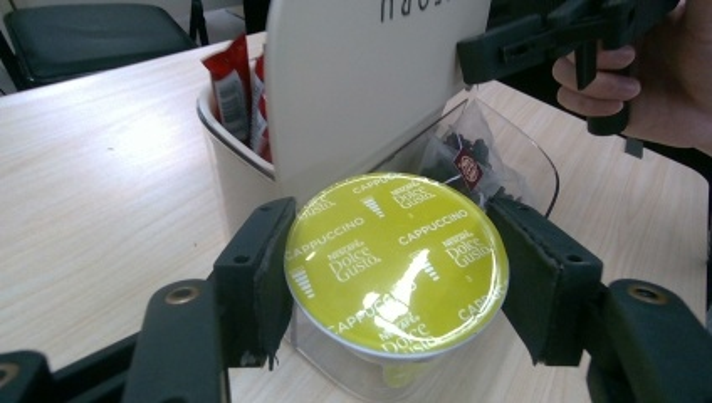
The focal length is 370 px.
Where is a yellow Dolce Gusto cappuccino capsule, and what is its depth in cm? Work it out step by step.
Pixel: (397, 266)
Edge pixels: (286, 266), (507, 266)
Span in pixels = 507 - 286 = 221 px
Physical span ≈ 4.6 cm
Depth = focal length × physical span / span in pixels = 370 × 4.6 / 221 = 7.7 cm
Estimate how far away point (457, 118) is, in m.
0.239
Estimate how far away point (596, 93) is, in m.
0.235
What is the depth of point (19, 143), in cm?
31.6
